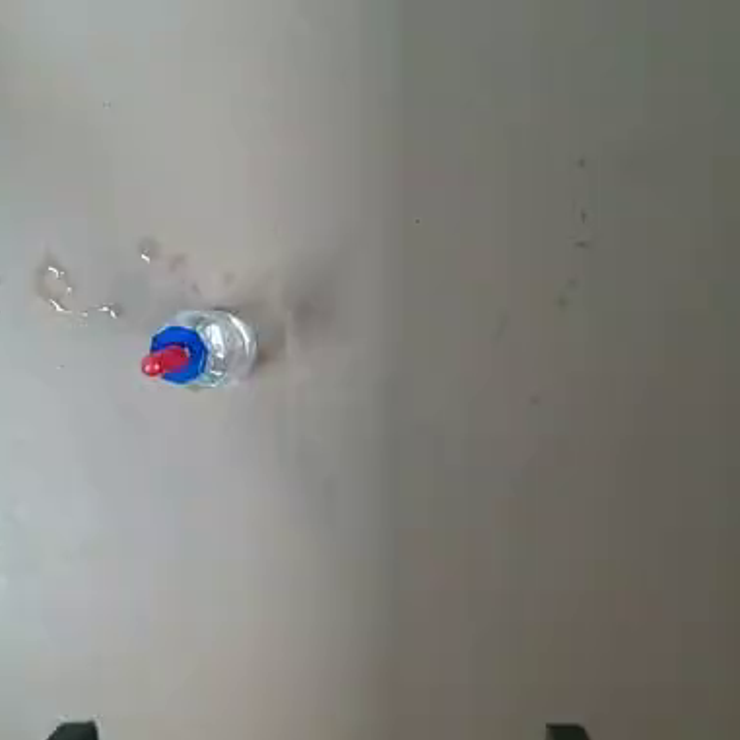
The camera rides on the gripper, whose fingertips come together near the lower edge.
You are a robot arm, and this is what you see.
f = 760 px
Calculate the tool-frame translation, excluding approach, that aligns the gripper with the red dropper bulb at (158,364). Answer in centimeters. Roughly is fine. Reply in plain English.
The sideways and vertical offset from the gripper's axis to the red dropper bulb at (158,364) is 12 centimeters to the left and 8 centimeters up.

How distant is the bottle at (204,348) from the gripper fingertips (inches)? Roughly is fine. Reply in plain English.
The bottle at (204,348) is located 14 inches from the end effector's fingertips.

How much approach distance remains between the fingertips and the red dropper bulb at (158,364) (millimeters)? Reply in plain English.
The approach depth from the fingertips to the red dropper bulb at (158,364) is about 300 millimeters.

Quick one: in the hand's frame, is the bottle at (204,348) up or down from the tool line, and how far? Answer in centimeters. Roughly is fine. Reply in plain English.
The TCP, moving up or down in the gripper's frame to center on the bottle at (204,348), needs to go 9 centimeters up.

